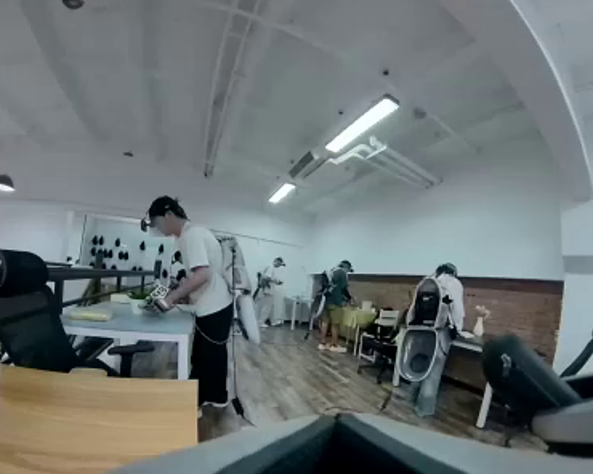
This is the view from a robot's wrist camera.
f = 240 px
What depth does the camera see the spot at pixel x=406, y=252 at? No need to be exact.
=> Roughly 352 cm from the viewpoint.
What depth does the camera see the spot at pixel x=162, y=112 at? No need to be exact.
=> Roughly 375 cm from the viewpoint.
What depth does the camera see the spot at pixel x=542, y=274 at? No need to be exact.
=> Roughly 174 cm from the viewpoint.
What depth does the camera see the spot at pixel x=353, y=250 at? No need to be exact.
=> Roughly 470 cm from the viewpoint.
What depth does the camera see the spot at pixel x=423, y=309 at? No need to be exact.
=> Roughly 174 cm from the viewpoint.
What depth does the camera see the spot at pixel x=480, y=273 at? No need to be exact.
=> Roughly 240 cm from the viewpoint.
